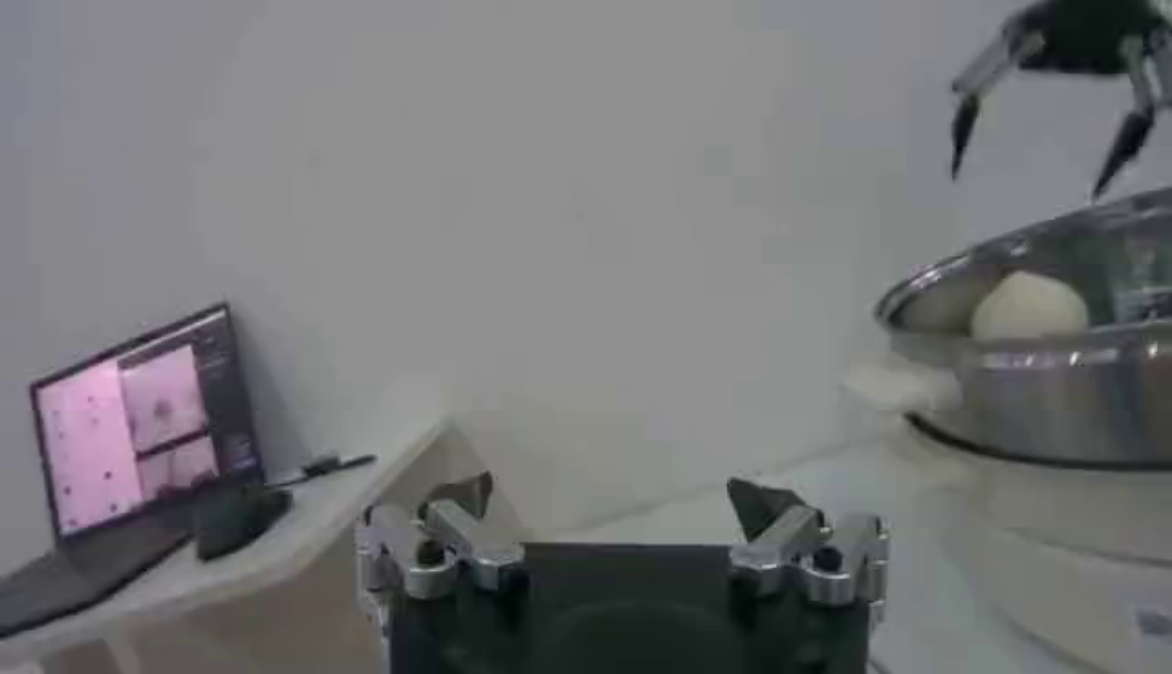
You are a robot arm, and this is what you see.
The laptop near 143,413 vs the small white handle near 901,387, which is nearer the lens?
the small white handle
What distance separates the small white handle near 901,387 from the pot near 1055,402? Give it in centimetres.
around 7.8 cm
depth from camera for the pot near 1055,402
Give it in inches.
around 12.0 in
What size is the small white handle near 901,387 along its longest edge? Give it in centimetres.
around 7.8 cm
